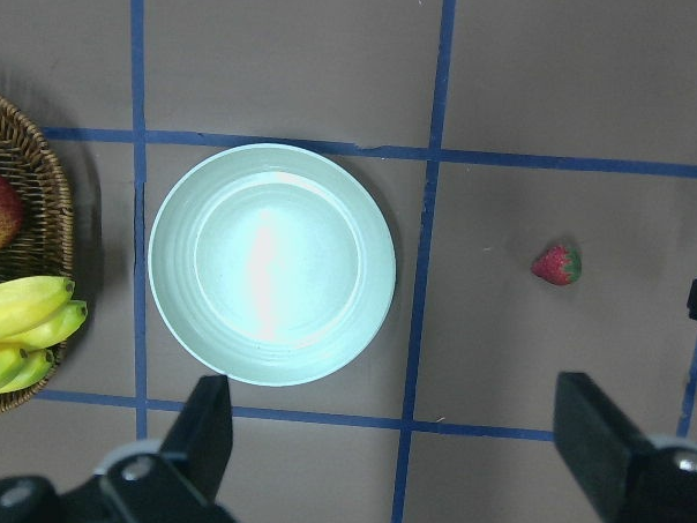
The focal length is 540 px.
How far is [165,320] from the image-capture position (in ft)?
1.449

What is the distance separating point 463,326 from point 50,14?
0.419 m

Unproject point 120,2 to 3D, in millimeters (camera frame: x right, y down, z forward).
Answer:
(-178, -202, 420)

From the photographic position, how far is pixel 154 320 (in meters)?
0.473

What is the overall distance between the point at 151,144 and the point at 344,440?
0.304m

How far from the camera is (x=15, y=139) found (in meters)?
0.430

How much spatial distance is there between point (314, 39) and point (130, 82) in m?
0.151

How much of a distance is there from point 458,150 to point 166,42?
0.246 meters

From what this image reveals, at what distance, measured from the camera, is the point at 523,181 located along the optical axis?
43.1cm

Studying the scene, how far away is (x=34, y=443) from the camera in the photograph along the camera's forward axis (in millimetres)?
507

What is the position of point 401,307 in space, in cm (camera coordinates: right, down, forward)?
(4.5, 3.9, 45.9)

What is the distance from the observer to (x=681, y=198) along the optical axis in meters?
0.427

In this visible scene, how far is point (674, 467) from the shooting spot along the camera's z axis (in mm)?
98

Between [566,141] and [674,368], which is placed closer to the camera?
[566,141]

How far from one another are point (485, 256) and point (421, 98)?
0.138m

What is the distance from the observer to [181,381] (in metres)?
0.484

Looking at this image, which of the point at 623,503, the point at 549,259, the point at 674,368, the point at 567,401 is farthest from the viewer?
the point at 674,368

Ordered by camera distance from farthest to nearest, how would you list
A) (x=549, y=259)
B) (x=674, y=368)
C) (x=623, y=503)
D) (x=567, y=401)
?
(x=674, y=368) > (x=549, y=259) > (x=567, y=401) > (x=623, y=503)

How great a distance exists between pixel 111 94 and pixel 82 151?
54 mm

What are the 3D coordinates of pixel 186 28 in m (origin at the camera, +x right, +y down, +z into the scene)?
(-0.127, -0.183, 0.421)

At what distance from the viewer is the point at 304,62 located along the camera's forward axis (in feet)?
1.383

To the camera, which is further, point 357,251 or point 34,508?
point 357,251

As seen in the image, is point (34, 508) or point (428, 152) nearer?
point (34, 508)
